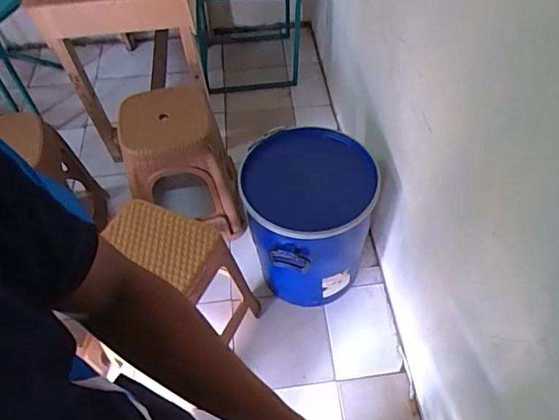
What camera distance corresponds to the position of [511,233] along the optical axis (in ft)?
2.382

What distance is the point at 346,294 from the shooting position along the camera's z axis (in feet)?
5.065

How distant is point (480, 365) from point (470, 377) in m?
0.078

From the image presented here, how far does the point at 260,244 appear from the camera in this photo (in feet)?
4.198

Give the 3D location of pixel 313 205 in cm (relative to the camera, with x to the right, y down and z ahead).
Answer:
(8.7, -1.2, 118.9)

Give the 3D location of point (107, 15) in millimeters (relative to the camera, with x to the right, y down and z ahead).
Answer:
(-486, -551, 1380)

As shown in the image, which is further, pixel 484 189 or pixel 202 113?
pixel 202 113

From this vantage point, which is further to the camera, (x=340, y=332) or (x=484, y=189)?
(x=340, y=332)

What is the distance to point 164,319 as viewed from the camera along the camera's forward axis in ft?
1.520

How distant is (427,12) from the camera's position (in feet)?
3.590

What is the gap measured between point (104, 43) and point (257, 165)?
4.634 feet

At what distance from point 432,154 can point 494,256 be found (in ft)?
1.005

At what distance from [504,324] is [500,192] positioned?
221 mm

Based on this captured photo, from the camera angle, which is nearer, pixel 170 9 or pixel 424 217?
pixel 424 217

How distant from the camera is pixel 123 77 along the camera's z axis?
2.236 m

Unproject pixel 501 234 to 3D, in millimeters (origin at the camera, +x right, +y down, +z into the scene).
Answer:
(357, 39, 743)

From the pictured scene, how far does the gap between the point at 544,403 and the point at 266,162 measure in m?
0.848

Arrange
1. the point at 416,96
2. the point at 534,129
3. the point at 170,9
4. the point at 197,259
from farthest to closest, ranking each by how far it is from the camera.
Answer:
1. the point at 170,9
2. the point at 197,259
3. the point at 416,96
4. the point at 534,129

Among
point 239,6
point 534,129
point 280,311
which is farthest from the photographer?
point 239,6

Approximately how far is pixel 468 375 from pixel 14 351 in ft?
2.922

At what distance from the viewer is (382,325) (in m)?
1.479

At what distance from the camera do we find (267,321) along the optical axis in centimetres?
154.0

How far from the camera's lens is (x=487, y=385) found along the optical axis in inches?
33.13
